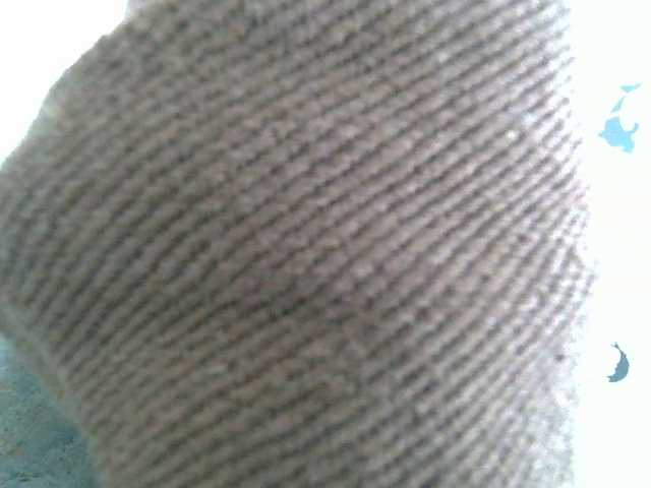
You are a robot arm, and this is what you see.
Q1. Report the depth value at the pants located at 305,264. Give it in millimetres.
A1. 53 millimetres

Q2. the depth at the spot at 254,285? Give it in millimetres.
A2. 54 millimetres

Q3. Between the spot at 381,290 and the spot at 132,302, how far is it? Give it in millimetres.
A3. 34 millimetres

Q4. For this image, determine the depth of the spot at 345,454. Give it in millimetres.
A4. 51 millimetres

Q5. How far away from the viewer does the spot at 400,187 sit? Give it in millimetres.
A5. 55 millimetres

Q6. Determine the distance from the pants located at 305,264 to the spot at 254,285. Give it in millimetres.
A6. 8 millimetres

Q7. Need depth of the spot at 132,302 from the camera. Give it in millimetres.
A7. 55 millimetres

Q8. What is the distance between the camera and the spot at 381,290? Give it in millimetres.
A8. 52 millimetres

